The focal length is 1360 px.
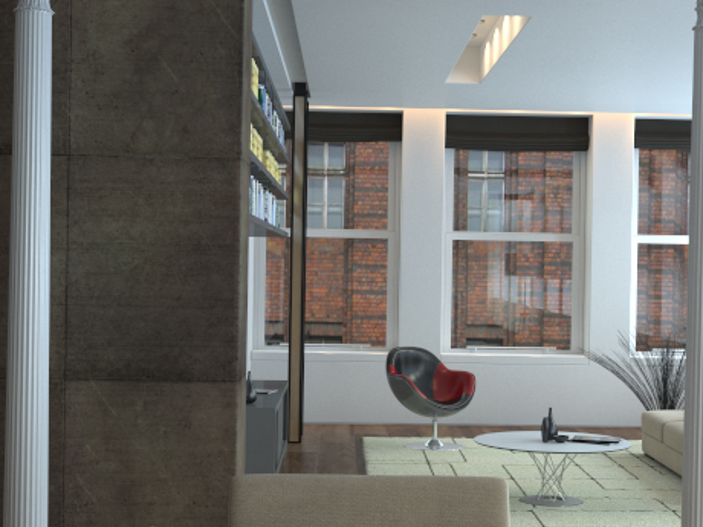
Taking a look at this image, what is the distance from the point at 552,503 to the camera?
28.2 ft

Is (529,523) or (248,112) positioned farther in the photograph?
(529,523)

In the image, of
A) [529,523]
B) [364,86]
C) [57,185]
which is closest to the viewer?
[57,185]

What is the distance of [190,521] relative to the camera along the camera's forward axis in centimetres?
613

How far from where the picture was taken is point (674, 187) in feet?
43.6

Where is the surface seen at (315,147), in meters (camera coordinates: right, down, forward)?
(-0.35, -1.14, 13.27)

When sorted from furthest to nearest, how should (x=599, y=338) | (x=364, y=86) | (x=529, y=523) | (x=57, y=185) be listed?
(x=599, y=338)
(x=364, y=86)
(x=529, y=523)
(x=57, y=185)

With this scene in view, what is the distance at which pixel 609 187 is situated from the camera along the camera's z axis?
12926 millimetres

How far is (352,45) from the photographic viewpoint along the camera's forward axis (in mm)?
9063

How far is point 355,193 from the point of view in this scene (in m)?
13.3

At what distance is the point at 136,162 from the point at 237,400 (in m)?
1.16

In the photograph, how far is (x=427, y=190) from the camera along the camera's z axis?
12914 millimetres

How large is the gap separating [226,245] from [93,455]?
1118 millimetres

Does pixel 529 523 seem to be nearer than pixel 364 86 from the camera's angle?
Yes

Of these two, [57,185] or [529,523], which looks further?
[529,523]

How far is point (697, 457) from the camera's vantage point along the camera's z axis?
584 cm

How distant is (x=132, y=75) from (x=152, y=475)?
1.80 m

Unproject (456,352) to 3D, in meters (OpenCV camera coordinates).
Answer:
(1.03, 0.87, 13.24)

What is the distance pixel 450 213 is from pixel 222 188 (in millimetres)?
7320

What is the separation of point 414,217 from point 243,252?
6707mm

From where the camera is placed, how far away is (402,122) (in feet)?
42.9

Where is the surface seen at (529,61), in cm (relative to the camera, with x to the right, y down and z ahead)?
(127, -144, 963)

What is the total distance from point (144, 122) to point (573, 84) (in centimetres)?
547
